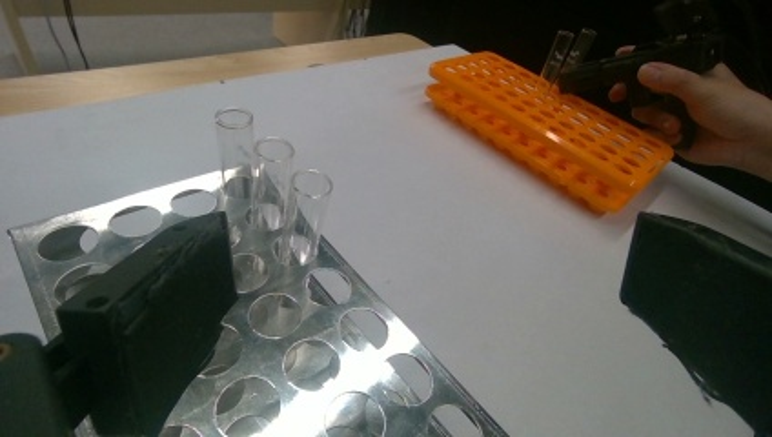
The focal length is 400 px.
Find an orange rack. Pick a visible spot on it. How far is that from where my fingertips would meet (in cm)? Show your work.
Where the fingertips would meet: at (421, 241), depth ≈ 11.2 cm
Orange rack: at (594, 153), depth ≈ 35.8 cm
Ahead = object depth − fingertip depth = 35.8 − 11.2 = 24.6 cm
Right of the fingertips ≈ 18.2 cm
Down from the fingertips ≈ -6.5 cm
Straight-line distance = √(ahead² + right² + down²) = √(24.6² + 18.2² + (-6.5)²) = 31.3 cm
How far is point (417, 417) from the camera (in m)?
0.13
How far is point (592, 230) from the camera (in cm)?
34.7
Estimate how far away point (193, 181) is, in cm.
18.4
